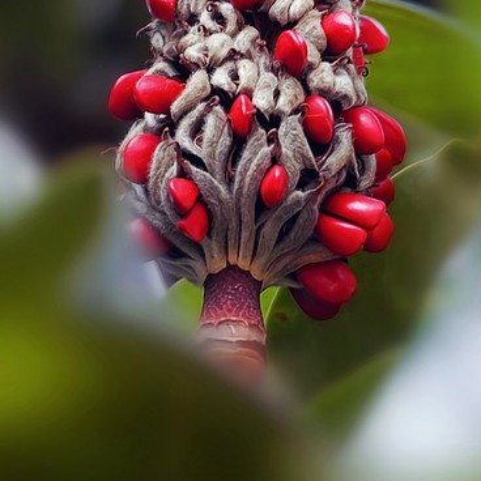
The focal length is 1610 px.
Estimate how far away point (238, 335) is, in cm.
32.5
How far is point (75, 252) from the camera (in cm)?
21.6
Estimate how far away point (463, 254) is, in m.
0.340
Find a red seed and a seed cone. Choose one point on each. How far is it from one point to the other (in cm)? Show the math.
Red seed: pixel (354, 208), depth ≈ 33.0 cm
Seed cone: pixel (259, 82), depth ≈ 32.3 cm
Difference in the image plane ≈ 3.2 cm
Depth difference = 33.0 - 32.3 = 0.7 cm
Straight-line distance = √(difference in the image plane² + depth difference²) = √(3.2² + 0.7²) = 3.3 cm
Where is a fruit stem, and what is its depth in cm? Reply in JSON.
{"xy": [234, 324], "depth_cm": 32.5}
